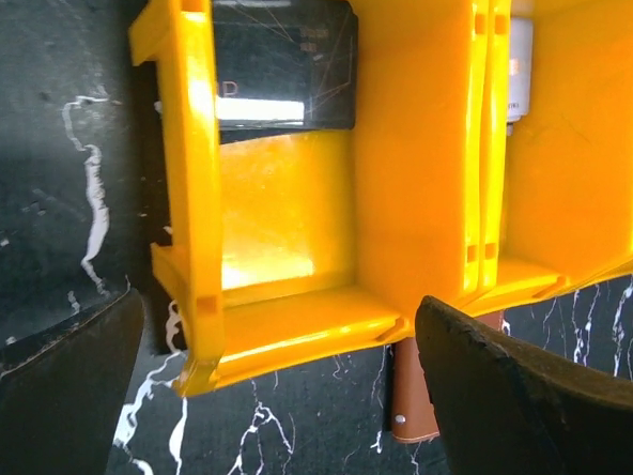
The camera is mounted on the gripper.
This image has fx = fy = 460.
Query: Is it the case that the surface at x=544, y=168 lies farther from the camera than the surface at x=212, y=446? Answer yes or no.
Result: yes
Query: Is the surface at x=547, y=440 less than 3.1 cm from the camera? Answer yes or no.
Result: no
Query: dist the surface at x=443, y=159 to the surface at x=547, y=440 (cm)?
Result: 13.5 cm
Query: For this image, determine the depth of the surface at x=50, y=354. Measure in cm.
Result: 8.8 cm
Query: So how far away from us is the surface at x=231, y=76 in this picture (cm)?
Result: 19.6 cm
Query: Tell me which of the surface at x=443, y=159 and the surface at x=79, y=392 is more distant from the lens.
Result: the surface at x=443, y=159
